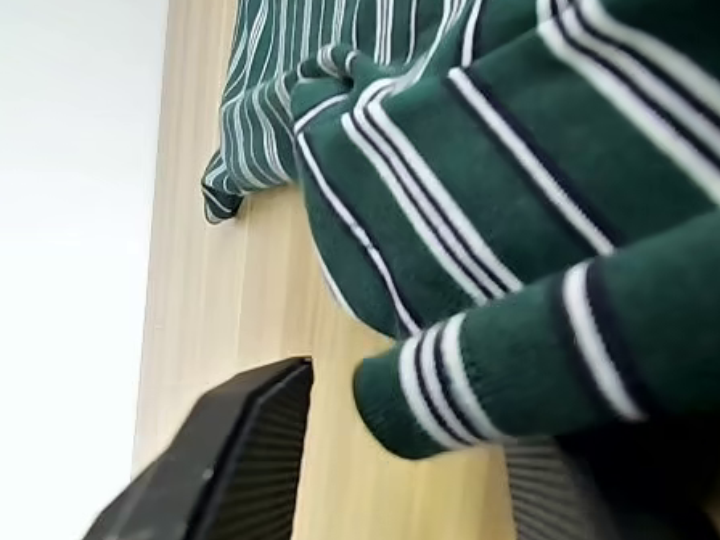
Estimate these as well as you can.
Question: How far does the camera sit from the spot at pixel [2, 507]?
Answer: 575 mm

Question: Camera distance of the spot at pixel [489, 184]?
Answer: 85 mm

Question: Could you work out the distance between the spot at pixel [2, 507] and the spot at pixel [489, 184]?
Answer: 720 mm

